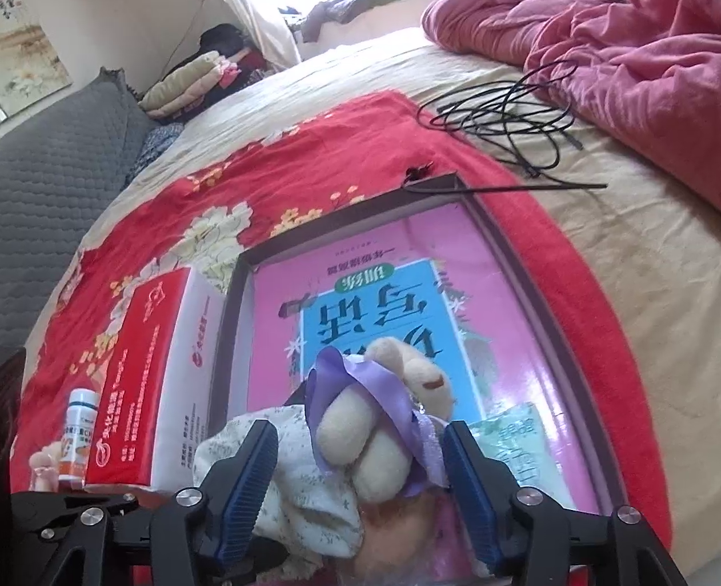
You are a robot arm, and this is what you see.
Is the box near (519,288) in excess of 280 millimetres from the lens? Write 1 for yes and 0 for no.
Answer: 0
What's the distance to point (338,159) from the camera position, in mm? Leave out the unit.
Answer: 485
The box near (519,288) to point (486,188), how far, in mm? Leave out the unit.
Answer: 104
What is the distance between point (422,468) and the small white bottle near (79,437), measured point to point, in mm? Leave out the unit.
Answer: 360
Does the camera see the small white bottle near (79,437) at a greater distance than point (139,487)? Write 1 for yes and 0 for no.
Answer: 1
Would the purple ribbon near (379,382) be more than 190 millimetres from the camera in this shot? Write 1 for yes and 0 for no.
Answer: 0
